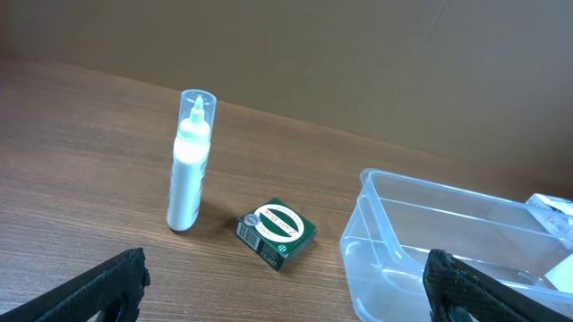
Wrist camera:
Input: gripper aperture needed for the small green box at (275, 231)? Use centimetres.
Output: 6.6 cm
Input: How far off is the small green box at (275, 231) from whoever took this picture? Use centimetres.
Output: 29.8 cm
